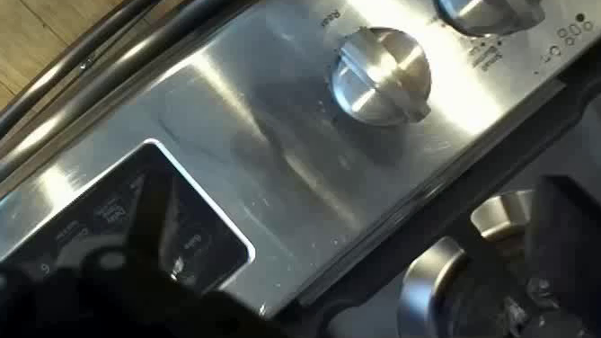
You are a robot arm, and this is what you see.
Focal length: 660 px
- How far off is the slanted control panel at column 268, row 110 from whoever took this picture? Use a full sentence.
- Looking through the camera, the slanted control panel at column 268, row 110 is about 352 mm away.
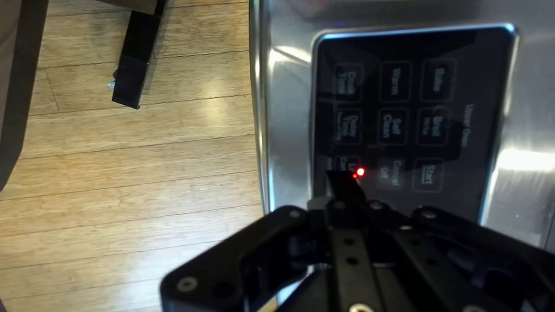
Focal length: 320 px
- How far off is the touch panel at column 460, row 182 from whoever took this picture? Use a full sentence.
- Looking through the camera, the touch panel at column 460, row 182 is about 165 mm away.
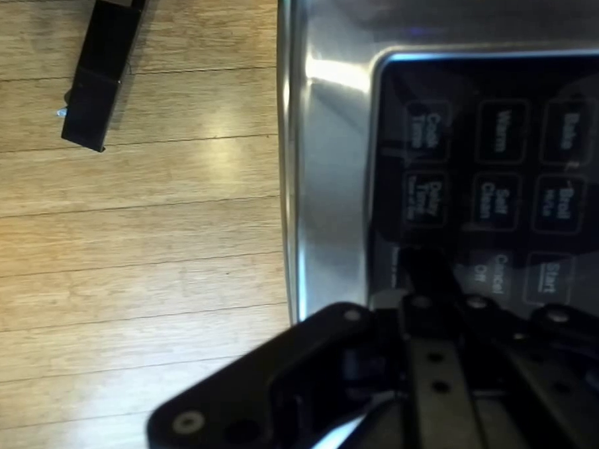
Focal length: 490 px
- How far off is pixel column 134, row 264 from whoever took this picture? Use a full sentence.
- Looking through the camera, pixel column 134, row 264 is about 1149 mm away.
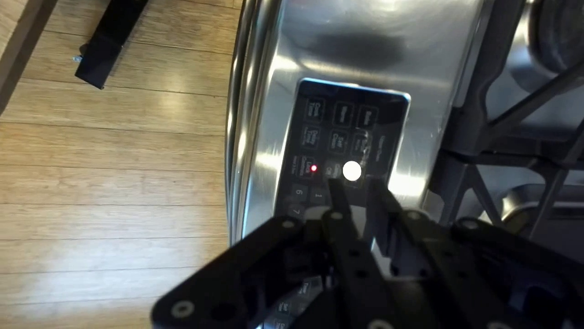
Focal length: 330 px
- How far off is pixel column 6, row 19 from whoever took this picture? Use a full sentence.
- Looking through the camera, pixel column 6, row 19 is about 326 mm away.
